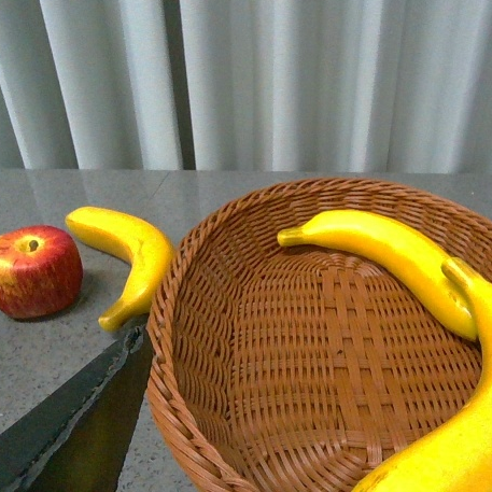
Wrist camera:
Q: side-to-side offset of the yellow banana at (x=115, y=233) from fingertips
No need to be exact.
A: Left: 6 inches
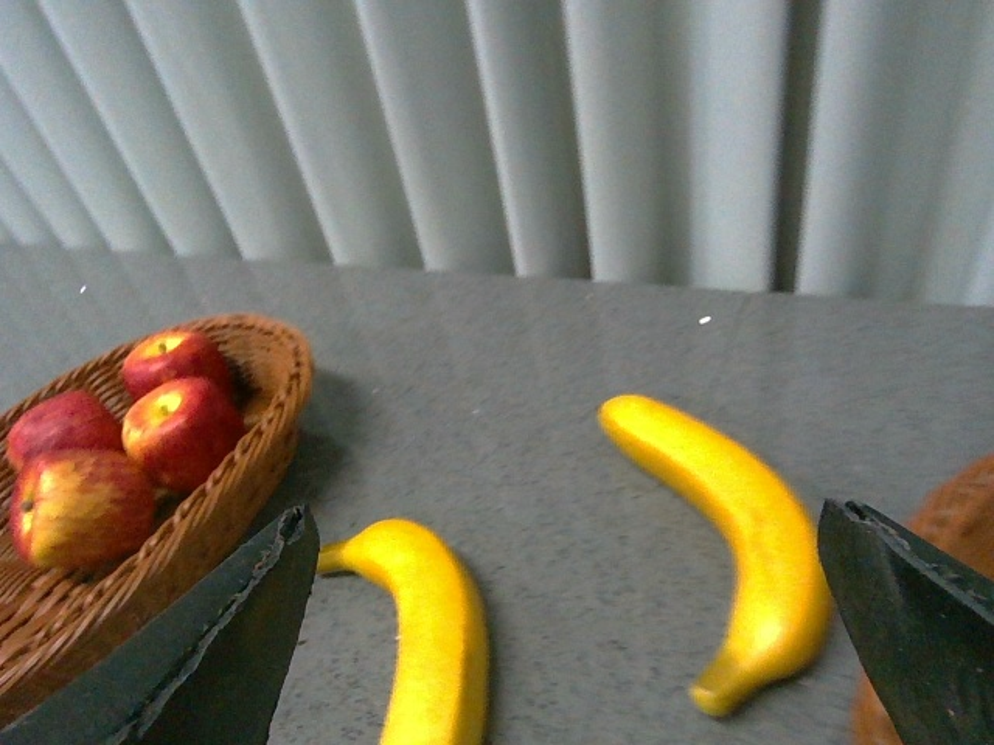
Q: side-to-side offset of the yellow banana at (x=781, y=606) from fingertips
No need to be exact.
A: Right: 4 inches
